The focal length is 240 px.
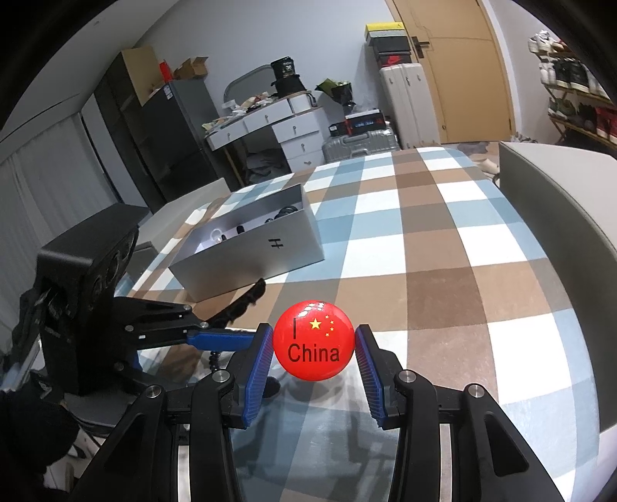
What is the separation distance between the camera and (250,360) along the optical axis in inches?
3.45

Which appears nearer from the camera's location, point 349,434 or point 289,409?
point 349,434

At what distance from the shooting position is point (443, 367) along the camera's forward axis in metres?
0.132

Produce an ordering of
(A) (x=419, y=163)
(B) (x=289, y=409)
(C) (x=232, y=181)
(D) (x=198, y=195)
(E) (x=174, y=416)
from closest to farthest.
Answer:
1. (E) (x=174, y=416)
2. (B) (x=289, y=409)
3. (A) (x=419, y=163)
4. (D) (x=198, y=195)
5. (C) (x=232, y=181)

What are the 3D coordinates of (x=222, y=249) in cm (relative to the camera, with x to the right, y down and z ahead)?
(-10.1, -2.0, 24.4)

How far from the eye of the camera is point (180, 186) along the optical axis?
2079 millimetres

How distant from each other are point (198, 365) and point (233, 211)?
8.33 inches

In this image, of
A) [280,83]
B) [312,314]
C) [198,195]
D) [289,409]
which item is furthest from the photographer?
[280,83]

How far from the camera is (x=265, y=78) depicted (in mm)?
1567

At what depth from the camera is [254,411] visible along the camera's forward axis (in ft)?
0.244

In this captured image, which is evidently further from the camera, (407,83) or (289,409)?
(407,83)

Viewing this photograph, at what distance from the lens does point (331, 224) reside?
0.322m

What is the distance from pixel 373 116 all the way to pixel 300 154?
68.3 centimetres

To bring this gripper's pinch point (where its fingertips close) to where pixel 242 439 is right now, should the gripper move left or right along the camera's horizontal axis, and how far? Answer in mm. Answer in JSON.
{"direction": "left", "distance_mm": 54}

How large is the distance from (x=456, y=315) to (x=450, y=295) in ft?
0.070

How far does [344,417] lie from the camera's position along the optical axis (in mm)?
131

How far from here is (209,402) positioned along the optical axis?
62 mm

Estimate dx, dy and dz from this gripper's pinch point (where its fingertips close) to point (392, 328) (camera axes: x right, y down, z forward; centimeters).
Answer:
(5.8, 0.9, 4.2)

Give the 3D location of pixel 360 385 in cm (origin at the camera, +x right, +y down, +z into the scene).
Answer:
(3.1, 7.9, 14.5)

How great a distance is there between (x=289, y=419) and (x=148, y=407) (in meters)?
0.111

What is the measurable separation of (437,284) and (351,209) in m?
0.187

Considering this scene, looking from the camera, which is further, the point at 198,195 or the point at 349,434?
the point at 198,195

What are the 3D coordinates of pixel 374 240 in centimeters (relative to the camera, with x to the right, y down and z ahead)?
(6.6, -3.1, 26.1)

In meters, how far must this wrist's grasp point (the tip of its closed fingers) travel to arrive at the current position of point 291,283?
0.129

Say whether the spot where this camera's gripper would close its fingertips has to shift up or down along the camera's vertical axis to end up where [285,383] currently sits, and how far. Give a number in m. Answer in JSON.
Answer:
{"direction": "down", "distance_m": 0.051}

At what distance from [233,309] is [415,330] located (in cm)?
17.6

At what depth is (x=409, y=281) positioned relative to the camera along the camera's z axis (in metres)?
0.200
